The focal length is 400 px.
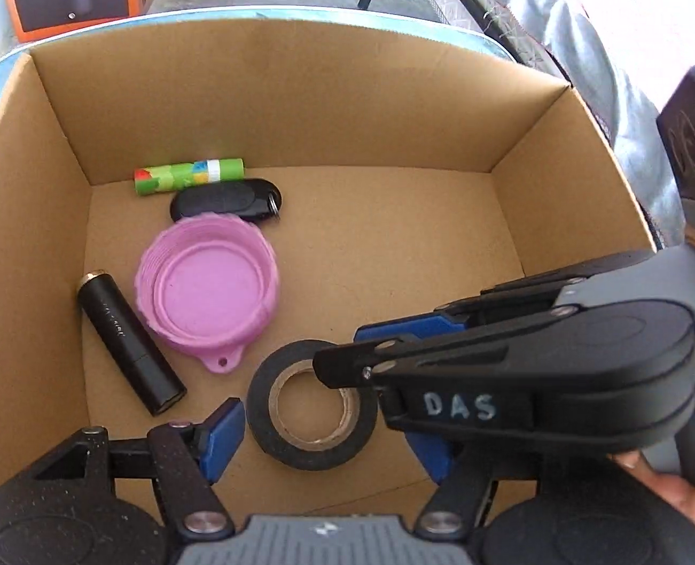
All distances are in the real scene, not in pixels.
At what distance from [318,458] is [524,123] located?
0.26 meters

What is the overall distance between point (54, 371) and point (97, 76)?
0.447 feet

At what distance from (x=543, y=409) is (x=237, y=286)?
17.1cm

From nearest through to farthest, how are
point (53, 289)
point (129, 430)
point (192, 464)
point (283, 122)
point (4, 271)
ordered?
point (192, 464), point (4, 271), point (53, 289), point (129, 430), point (283, 122)

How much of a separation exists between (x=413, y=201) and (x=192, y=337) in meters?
0.17

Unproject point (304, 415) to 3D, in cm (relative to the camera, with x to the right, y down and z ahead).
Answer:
(-2.2, 6.9, 20.1)

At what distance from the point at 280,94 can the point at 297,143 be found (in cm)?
4.5

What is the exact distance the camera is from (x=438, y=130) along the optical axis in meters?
0.25

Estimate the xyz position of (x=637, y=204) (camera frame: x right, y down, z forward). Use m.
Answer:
(0.171, -0.049, 0.187)

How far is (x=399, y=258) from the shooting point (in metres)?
0.26

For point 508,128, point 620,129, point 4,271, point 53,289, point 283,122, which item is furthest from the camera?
point 620,129

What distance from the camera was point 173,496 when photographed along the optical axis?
0.06 meters

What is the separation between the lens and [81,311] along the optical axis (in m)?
0.18

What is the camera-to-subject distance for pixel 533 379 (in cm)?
6.2

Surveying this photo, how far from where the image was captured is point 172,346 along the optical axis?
0.605 feet

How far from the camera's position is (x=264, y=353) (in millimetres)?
208

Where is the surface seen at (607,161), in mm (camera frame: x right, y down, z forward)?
(161, -78, 201)

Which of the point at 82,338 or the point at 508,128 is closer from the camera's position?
the point at 82,338

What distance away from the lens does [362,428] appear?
0.629 feet

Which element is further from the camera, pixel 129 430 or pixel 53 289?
pixel 129 430

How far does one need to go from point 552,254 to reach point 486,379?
0.745 feet

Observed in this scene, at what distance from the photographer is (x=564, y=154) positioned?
0.23 m
